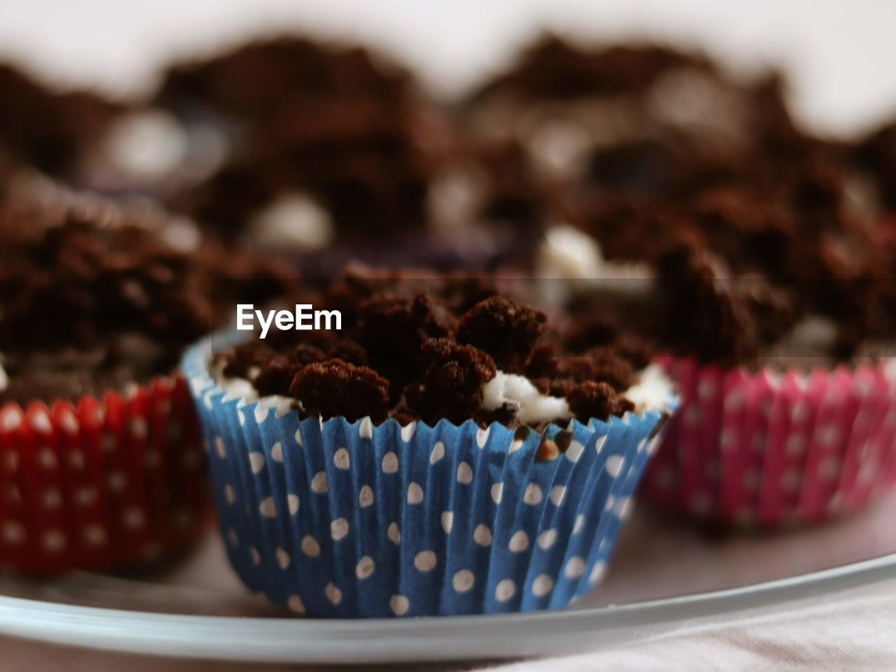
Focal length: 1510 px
- Which is the more faraway one, the cupcake liner at pixel (413, 507) or the white frosting at pixel (584, 265)? Tell me briefly.
- The white frosting.
- What is the depth value of the surface at (94, 543), in centimetres? Tell me briefly.
- It's 25.2 cm away.
- Order the cream filling at pixel (493, 396) and the surface at (736, 490) by distance to the camera: which is closest? Tell me briefly.
- The cream filling at pixel (493, 396) is closest.
- I want to know how far the surface at (27, 472) is from the camera. Use centimetres. Tell me briefly.
- About 24.3 cm from the camera.
